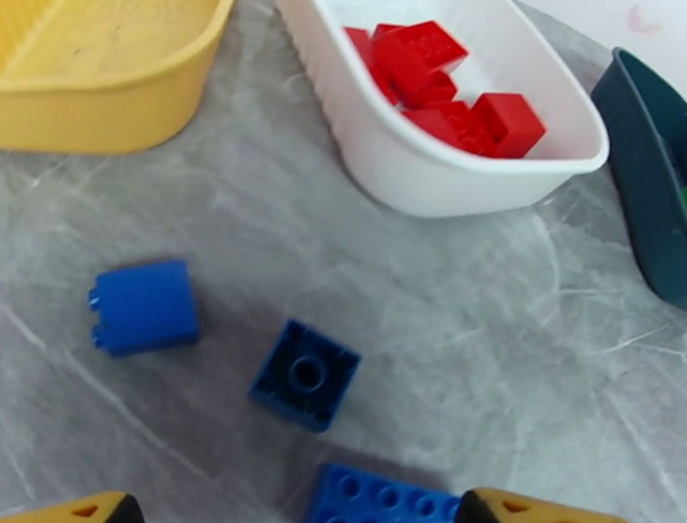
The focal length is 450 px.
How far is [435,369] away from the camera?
199 millimetres

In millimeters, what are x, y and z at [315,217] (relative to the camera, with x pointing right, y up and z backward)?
(-13, 21, -216)

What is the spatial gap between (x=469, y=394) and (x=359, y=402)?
0.182 ft

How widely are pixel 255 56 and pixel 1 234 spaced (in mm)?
182

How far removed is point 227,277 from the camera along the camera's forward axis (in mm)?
191

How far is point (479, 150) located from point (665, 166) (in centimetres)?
15.3

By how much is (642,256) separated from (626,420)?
0.121 m

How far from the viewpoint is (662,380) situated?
244 mm

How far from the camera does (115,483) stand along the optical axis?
0.462ft

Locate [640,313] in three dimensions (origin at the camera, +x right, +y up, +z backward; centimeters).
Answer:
(21.2, -3.2, -26.1)

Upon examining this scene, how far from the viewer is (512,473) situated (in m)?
0.188

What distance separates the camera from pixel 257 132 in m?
0.230

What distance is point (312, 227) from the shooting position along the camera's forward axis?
21.3 cm

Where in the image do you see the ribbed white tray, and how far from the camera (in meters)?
[444, 188], 0.194 meters

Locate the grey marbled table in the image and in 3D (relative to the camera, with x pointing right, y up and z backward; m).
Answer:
(528, 311), at (0.102, -0.025, -0.229)

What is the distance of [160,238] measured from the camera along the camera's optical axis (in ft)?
0.623

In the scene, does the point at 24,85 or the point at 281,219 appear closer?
the point at 24,85

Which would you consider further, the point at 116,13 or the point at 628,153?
the point at 628,153

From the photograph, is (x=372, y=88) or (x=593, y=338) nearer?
(x=372, y=88)

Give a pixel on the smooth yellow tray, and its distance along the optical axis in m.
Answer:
(68, 119), 0.161 m
